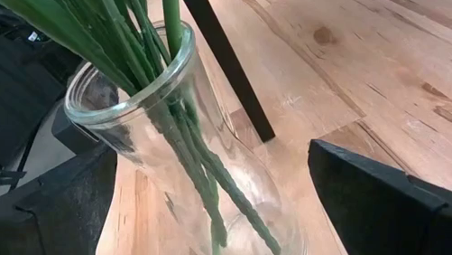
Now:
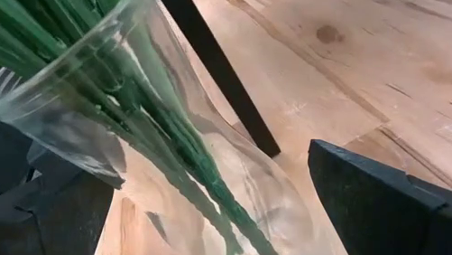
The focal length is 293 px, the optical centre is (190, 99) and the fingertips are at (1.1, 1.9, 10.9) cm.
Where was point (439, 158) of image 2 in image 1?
[400, 148]
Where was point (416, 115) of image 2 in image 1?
[387, 112]
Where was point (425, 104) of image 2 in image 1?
[395, 103]
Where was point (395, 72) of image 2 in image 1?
[375, 75]
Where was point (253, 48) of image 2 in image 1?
[256, 43]
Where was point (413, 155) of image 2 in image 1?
[380, 144]
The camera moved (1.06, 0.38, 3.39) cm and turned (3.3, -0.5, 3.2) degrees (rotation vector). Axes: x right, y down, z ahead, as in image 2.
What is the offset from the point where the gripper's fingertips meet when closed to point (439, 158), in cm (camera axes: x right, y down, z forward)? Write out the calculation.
Same point in image 1: (400, 148)
Lens distortion: small
Without the rotation = (400, 148) rotated by (-3.3, 0.5, -3.2) degrees = (409, 154)
Disparity in x = 409 - 439 = -30 px
Pixels from centre = 409 - 190 = 219 px
Depth = (focal length · move right - pixels from centre · move ahead) / disparity = (293 · 1.06 - 219 · 3.39) / (-30) = (310.58 - 742.41) / (-30) = -431.83 / (-30) = 14.4 cm
Right of the camera ≈ 12.4 cm
Down from the camera ≈ 2.9 cm
Offset = (right, down, depth) - fingertips = (12.4, 2.9, 14.4) - (1.1, 1.9, 10.9) = (11.3, 1.0, 3.5) cm
Between the fingers? no
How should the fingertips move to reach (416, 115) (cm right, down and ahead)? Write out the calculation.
Same point in image 1: (387, 112)
Lens distortion: small
Without the rotation = (387, 112) rotated by (-3.3, 0.5, -3.2) degrees = (392, 118)
Disparity in x = 392 - 416 = -24 px
Pixels from centre = 392 - 190 = 202 px
Depth = (focal length · move right - pixels from centre · move ahead) / disparity = (293 · 1.06 - 202 · 3.39) / (-24) = (310.58 - 684.78) / (-24) = -374.2 / (-24) = 15.6 cm
Right of the camera ≈ 12.2 cm
Down from the camera ≈ 0.8 cm
Offset = (right, down, depth) - fingertips = (12.2, 0.8, 15.6) - (1.1, 1.9, 10.9) = (11.1, -1.1, 4.7) cm
Between the fingers? no
